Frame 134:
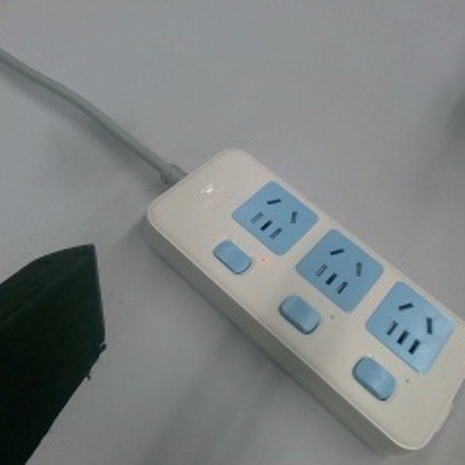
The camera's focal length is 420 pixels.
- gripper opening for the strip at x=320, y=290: 0.07 m
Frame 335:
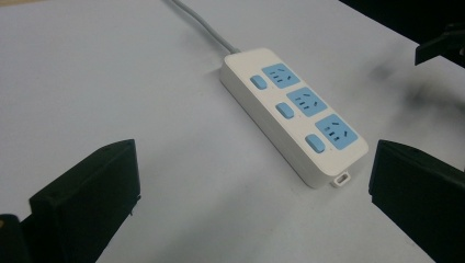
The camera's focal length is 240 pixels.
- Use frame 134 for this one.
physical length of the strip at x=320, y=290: 0.17 m
